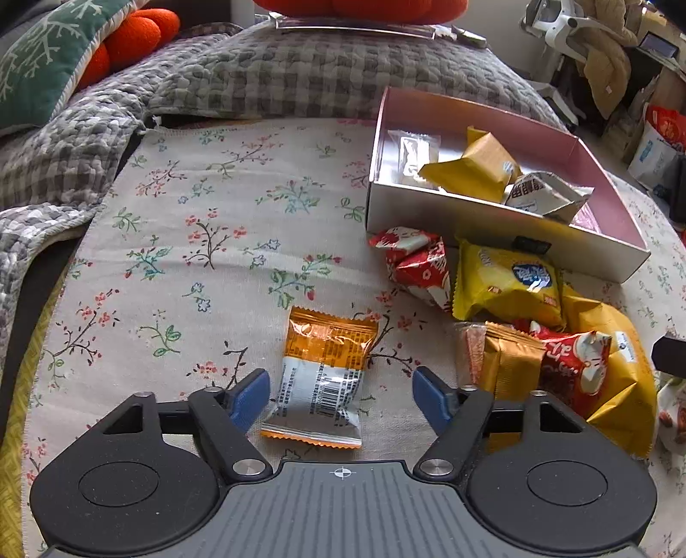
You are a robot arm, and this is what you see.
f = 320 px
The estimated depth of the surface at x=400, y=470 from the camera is 6 cm.
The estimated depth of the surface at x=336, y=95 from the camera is 32 cm.
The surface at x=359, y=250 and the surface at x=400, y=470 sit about 18 cm from each other.
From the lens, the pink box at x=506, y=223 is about 20 cm away.
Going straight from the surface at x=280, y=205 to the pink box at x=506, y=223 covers 17 cm.
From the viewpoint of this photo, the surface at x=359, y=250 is 22 cm away.
